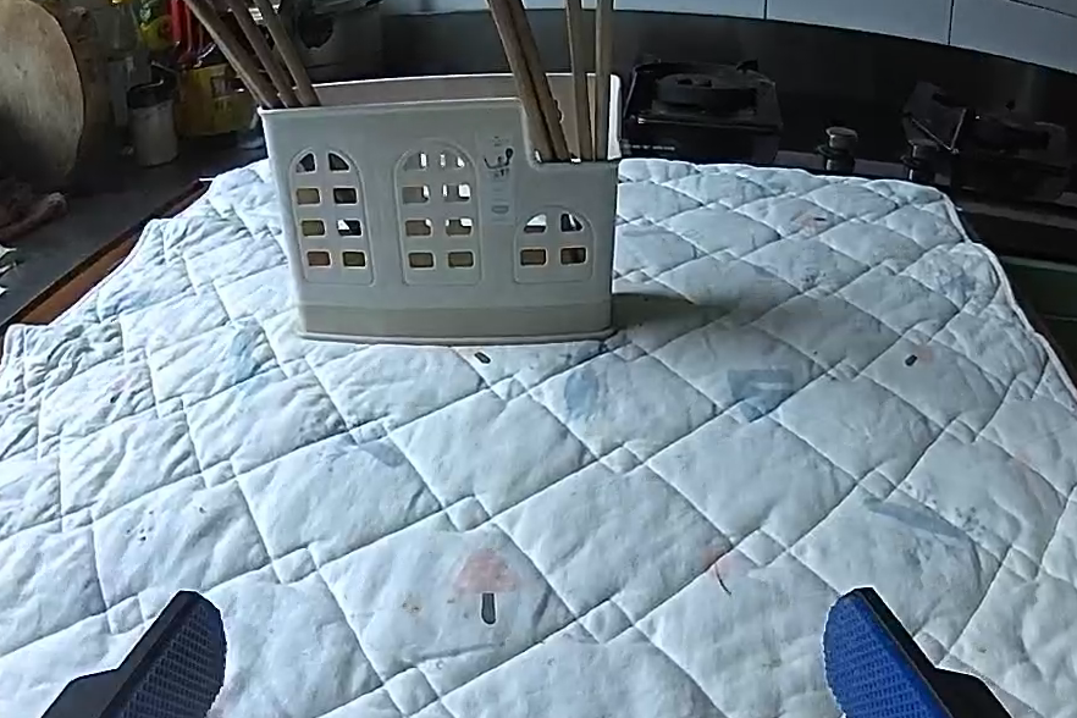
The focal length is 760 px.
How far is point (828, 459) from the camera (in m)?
0.339
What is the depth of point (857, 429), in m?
0.354
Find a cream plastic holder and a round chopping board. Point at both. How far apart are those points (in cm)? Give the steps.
Cream plastic holder: at (430, 226), depth ~ 39.5 cm
Round chopping board: at (29, 49), depth ~ 69.2 cm
Gap in the image plane ~ 62.2 cm
Depth gap = 69.2 - 39.5 = 29.7 cm
Straight-line distance = sqrt(gap in the image plane**2 + depth gap**2) = sqrt(62.2**2 + 29.7**2) = 68.9 cm
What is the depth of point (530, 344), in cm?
43.1
